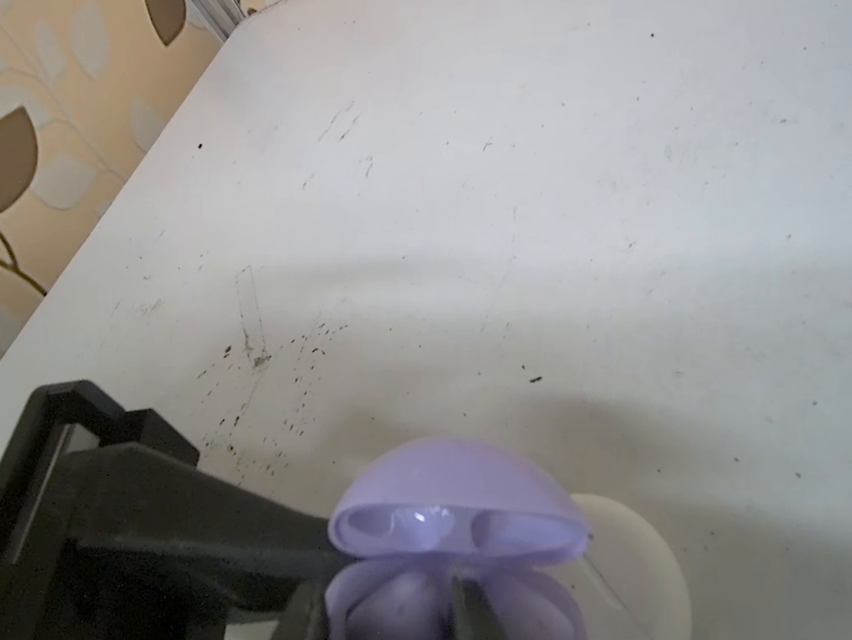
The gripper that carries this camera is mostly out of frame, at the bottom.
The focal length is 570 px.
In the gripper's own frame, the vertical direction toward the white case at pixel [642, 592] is down.
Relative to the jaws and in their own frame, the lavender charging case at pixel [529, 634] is 26 millimeters to the right, 8 millimeters down and 3 millimeters forward.
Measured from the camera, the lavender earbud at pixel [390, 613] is 104 millimeters away.
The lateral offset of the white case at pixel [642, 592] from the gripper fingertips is 70 millimeters to the right.
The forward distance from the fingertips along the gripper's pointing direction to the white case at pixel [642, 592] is 42 millimeters.
